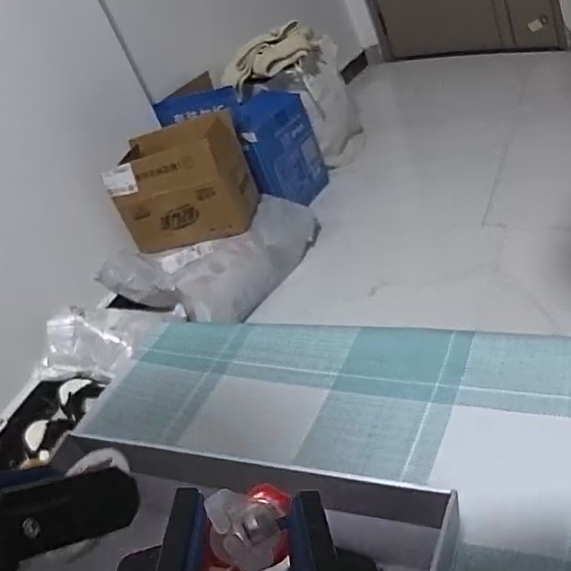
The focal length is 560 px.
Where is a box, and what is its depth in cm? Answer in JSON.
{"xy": [180, 186], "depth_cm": 107.3}
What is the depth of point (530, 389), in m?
0.251
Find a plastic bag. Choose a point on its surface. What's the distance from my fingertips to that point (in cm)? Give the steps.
Where the fingertips would meet: at (250, 517), depth: about 12.9 cm
Plastic bag: at (224, 279), depth: about 106.3 cm
Ahead = object depth - fingertip depth = 106.3 - 12.9 = 93.4 cm
Right of the fingertips: about -4.1 cm
Down from the fingertips: about -20.1 cm
Straight-line distance = sqrt(ahead^2 + right^2 + down^2) = sqrt(93.4^2 + (-4.1)^2 + (-20.1)^2) = 95.6 cm
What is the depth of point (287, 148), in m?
1.268
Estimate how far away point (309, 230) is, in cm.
120.8
